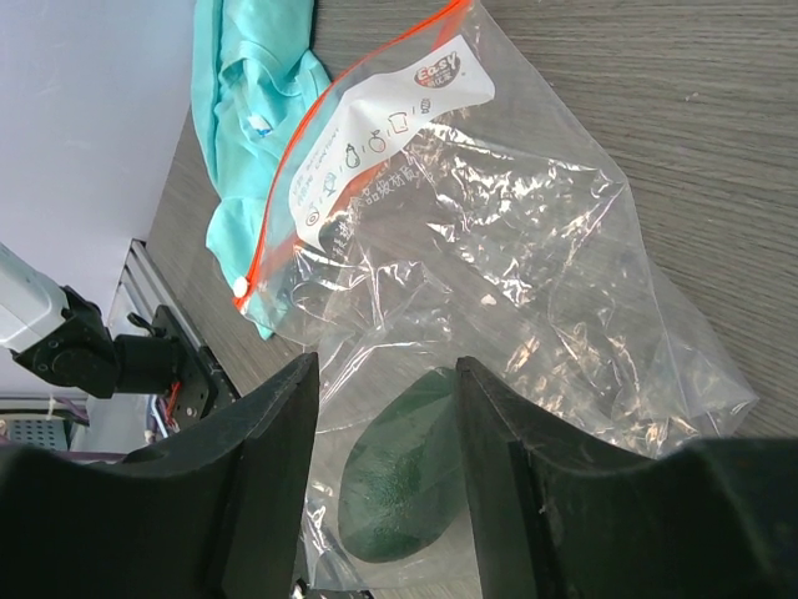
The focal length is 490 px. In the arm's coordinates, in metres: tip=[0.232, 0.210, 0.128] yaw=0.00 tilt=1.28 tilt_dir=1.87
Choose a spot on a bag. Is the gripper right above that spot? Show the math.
Bag: pixel (464, 221)
Going straight down, the gripper lands at: (562, 392)
Offset right in the picture ≈ -0.033 m
Offset up in the picture ≈ 0.090 m
Picture right, in the arm's axes = (cos(yaw), sin(yaw)) = (cos(0.00), sin(0.00)) = (1.000, 0.000)
Picture up, in the arm's axes = (-sin(yaw), cos(yaw)) = (0.000, 1.000)
Move = offset right × picture right + offset up × picture up = -0.033 × (1.000, 0.000) + 0.090 × (0.000, 1.000) = (-0.033, 0.090) m
Goal = tip + move = (0.232, 0.210) + (-0.033, 0.090) = (0.199, 0.300) m
Length of the move = √((-0.033)² + 0.090²) = 0.096 m
Lined up (within 0.02 m)? 0.096 ≥ 0.02, so no
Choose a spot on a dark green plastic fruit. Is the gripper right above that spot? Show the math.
Dark green plastic fruit: pixel (403, 487)
Going straight down, the gripper lands at: (562, 392)
Offset right in the picture ≈ -0.053 m
Offset up in the picture ≈ -0.042 m
Picture right, in the arm's axes = (cos(yaw), sin(yaw)) = (cos(0.00), sin(0.00)) = (1.000, 0.000)
Picture up, in the arm's axes = (-sin(yaw), cos(yaw)) = (0.000, 1.000)
Move = offset right × picture right + offset up × picture up = -0.053 × (1.000, 0.000) + (-0.042) × (0.000, 1.000) = (-0.053, -0.042) m
Goal = tip + move = (0.232, 0.210) + (-0.053, -0.042) = (0.179, 0.168) m
Length of the move = √((-0.053)² + (-0.042)²) = 0.068 m
Lined up (within 0.02 m)? 0.068 ≥ 0.02, so no
